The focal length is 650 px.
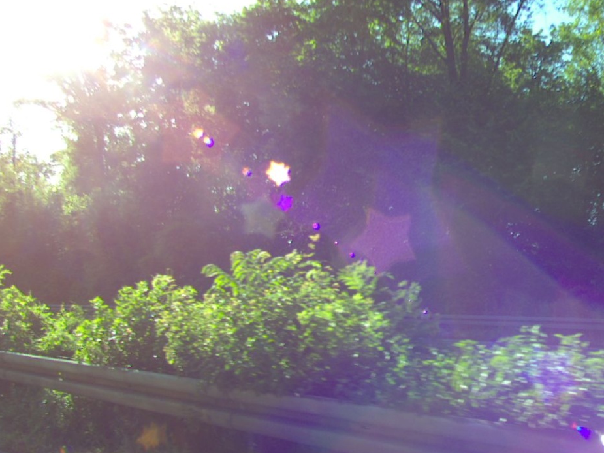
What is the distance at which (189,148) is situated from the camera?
4012 cm

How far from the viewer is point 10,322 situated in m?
8.80

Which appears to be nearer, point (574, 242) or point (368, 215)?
point (574, 242)

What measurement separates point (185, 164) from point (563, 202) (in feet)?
82.6

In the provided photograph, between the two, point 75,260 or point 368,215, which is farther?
point 75,260

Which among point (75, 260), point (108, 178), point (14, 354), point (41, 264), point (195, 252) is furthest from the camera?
point (108, 178)

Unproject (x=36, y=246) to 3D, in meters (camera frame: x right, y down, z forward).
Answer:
(-17.61, 1.40, 46.48)

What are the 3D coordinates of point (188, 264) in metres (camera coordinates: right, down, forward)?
(-6.07, 2.07, 36.52)

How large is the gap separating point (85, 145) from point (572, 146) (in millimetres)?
47106

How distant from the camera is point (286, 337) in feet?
16.0

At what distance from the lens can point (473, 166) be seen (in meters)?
21.3

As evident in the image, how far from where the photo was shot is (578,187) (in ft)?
67.6

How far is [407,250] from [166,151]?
21.4 meters

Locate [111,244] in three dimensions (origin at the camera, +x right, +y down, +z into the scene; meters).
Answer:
(-11.71, 1.15, 42.53)

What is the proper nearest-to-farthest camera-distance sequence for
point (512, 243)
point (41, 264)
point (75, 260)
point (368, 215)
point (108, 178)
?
point (512, 243) < point (368, 215) < point (75, 260) < point (41, 264) < point (108, 178)

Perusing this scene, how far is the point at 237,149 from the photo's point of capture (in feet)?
170

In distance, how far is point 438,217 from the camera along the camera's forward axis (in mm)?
21583

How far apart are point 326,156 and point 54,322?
16075 millimetres

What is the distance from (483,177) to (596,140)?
2231 centimetres

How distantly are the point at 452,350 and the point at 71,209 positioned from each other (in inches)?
1915

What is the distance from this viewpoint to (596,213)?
22084 mm

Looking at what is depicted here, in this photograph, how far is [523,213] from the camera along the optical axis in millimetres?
21101

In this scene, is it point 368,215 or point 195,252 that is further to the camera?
point 195,252
